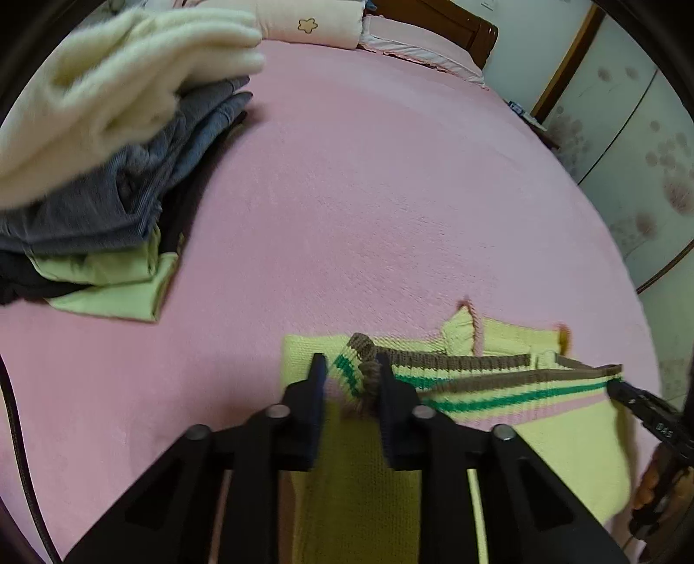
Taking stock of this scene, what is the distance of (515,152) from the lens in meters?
0.420

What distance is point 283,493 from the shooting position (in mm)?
99

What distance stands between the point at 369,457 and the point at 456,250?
168 mm

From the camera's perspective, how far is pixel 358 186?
0.215 m

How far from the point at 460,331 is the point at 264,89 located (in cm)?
39.7

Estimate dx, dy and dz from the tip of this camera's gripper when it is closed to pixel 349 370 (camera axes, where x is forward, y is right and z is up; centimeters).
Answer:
(0.1, 0.2, -0.4)

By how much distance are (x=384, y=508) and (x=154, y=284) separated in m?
0.172

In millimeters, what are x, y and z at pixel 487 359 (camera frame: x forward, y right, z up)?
(153, 92, -43)

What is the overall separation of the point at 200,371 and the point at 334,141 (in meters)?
0.243

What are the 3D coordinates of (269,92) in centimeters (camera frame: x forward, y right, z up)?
(28.8, -11.0, 28.6)

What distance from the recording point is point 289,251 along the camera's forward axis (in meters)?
0.167

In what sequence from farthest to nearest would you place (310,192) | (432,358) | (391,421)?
(310,192) > (432,358) > (391,421)

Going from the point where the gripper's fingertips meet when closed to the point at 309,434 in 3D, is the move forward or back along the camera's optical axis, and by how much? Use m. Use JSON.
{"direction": "back", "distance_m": 0.058}

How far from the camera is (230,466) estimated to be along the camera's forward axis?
0.065 metres

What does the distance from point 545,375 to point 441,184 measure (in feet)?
0.687

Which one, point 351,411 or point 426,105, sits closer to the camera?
point 351,411

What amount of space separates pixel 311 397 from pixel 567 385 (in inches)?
8.16

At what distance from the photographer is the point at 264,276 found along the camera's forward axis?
155mm

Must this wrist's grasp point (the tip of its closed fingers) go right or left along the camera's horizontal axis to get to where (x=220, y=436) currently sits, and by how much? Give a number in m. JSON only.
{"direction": "left", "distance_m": 0.040}

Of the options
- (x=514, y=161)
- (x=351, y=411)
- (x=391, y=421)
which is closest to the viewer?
(x=391, y=421)

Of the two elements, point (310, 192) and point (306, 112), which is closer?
point (310, 192)

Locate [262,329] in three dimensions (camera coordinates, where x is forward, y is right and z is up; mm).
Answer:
(139, -46, -20)

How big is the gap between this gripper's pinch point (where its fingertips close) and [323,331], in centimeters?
2.5

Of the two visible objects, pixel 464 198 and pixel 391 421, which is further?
pixel 464 198

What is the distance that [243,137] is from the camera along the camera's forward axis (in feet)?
0.717

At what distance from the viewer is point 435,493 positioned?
0.047m

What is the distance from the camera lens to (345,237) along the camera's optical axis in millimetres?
184
